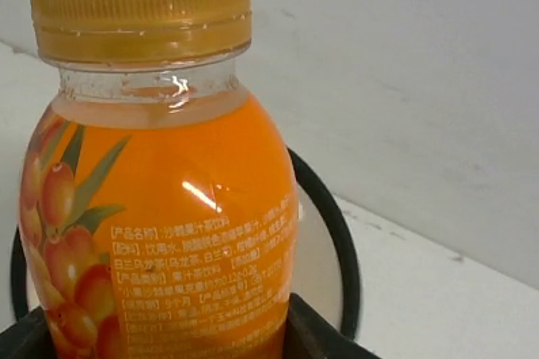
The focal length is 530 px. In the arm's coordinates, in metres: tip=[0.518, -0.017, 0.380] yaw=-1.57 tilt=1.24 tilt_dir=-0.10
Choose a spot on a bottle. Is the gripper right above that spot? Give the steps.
Bottle: at (159, 193)
Where the gripper would land: (177, 303)
Offset right in the picture ≈ -0.018 m
Offset up in the picture ≈ 0.005 m
Picture right, in the arm's axes = (cos(yaw), sin(yaw)) = (cos(-1.57), sin(-1.57)) = (0.001, -1.000)
Picture up, in the arm's axes = (-sin(yaw), cos(yaw)) = (1.000, 0.001)
Move = offset right * picture right + offset up * picture up = -0.018 * (0.001, -1.000) + 0.005 * (1.000, 0.001) = (0.005, 0.018) m
New position = tip + move = (0.518, -0.017) + (0.005, 0.018) = (0.523, 0.001) m
Length of the move = sqrt(0.005^2 + 0.018^2) = 0.019 m
Lined up (within 0.02 m)? 0.019 < 0.02, so yes
